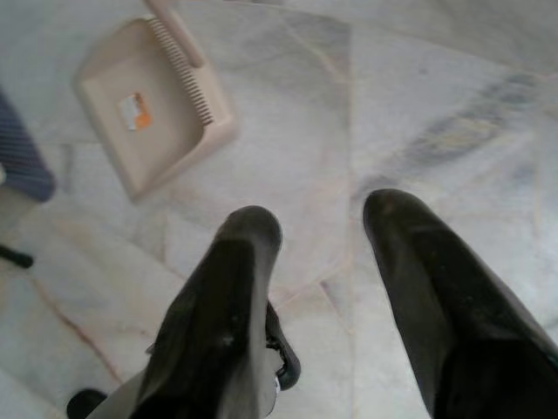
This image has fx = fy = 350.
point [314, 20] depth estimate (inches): 25.8
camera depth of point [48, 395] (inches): 24.7
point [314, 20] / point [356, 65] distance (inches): 4.6
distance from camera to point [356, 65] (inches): 25.5
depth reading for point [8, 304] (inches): 25.3
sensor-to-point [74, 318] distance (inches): 25.1
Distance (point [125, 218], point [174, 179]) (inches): 4.6
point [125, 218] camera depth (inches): 25.3
